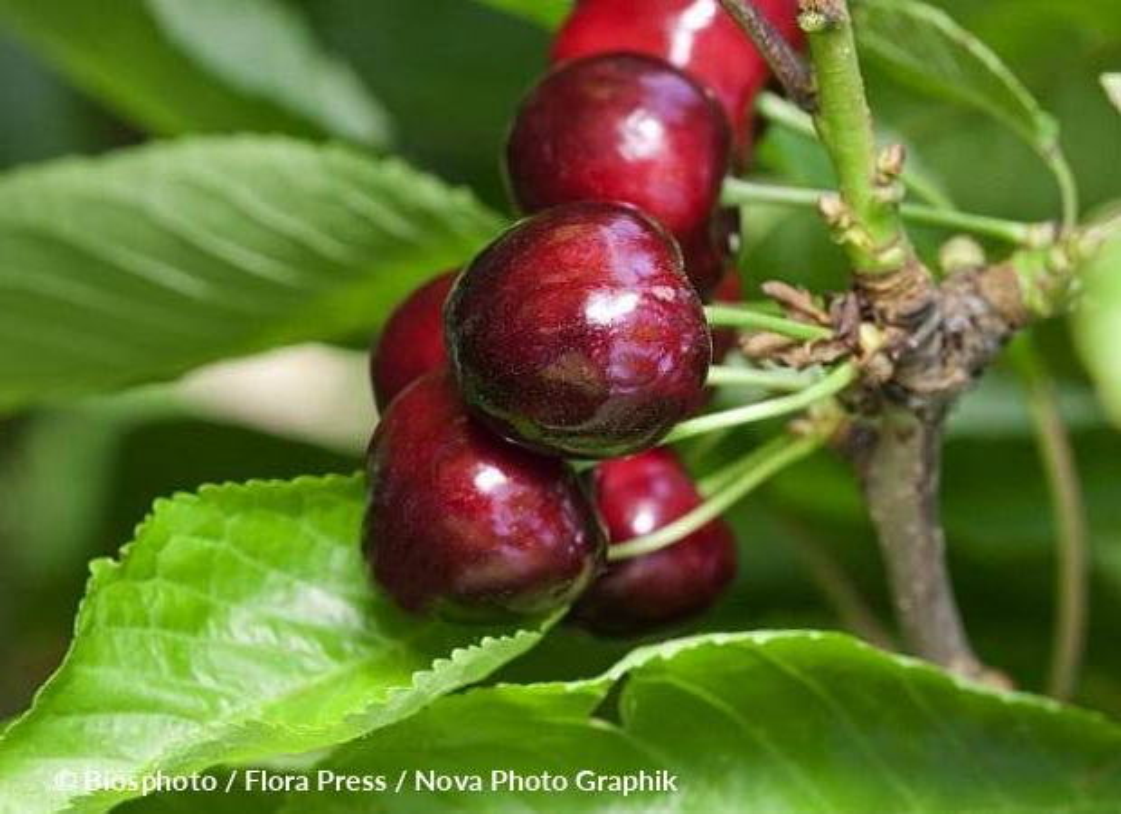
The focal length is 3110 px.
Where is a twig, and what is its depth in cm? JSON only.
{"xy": [917, 538], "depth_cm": 30.1}
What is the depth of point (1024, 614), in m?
0.424
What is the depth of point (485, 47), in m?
0.444
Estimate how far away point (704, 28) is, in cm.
30.3
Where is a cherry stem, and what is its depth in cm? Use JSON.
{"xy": [910, 214], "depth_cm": 29.4}
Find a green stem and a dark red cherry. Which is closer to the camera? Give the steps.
Green stem: pixel (1064, 521), depth ≈ 35.2 cm
Dark red cherry: pixel (579, 333), depth ≈ 26.0 cm
Compare the depths: 26.0 < 35.2
Answer: dark red cherry
